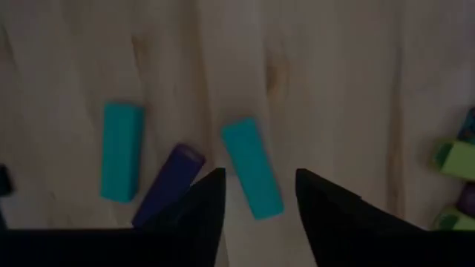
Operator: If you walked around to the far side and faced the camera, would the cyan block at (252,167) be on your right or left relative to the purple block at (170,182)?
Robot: left
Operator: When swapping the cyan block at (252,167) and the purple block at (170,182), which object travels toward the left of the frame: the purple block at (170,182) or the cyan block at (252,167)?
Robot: the cyan block
